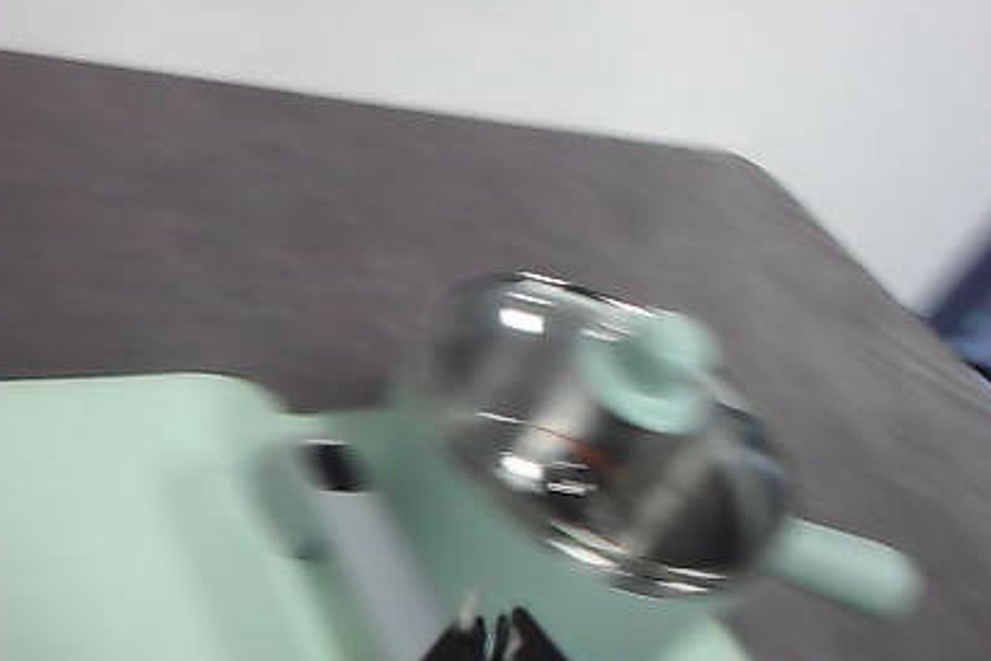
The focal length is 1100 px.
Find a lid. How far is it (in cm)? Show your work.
Location: (584, 404)
Opposite edges: (440, 321), (776, 526)
Apparent span = sqrt((776 - 440)^2 + (526 - 321)^2) = 394 px
Physical span: about 14.9 cm
Distance = focal length * physical span / apparent span = 1100 * 14.9 / 394 = 41.6 cm
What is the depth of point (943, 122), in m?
1.31
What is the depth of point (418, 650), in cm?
32.0
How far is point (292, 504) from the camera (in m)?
0.36
